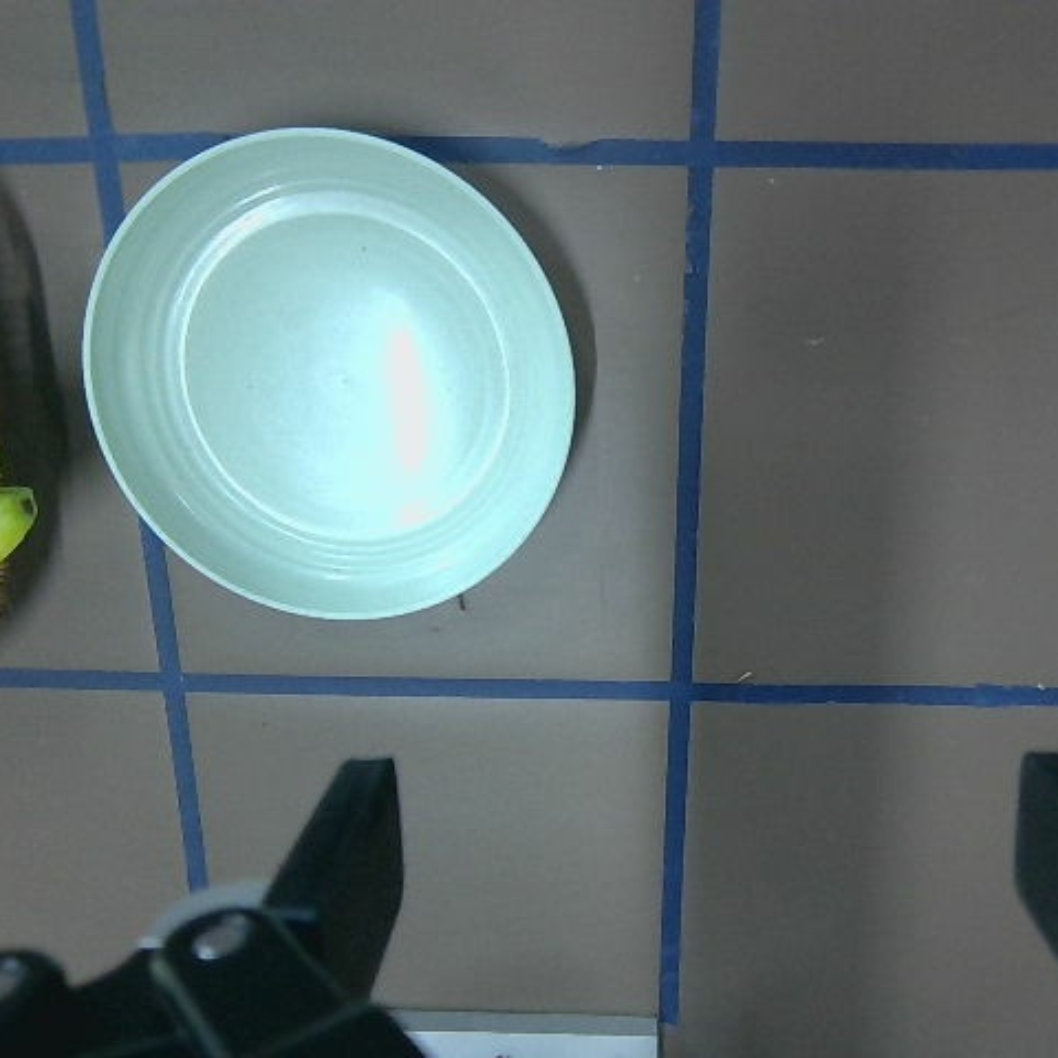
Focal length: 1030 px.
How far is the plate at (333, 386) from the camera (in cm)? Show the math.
True span ~ 19.3 cm
Opposite edges: (84, 373), (571, 373)
Span in the image = 571 - 84 = 487 px
Depth = focal length * true span / span in the image = 1030 * 19.3 / 487 = 40.8 cm
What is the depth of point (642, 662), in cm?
47.4
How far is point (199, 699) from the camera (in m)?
0.48
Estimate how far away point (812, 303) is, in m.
0.42
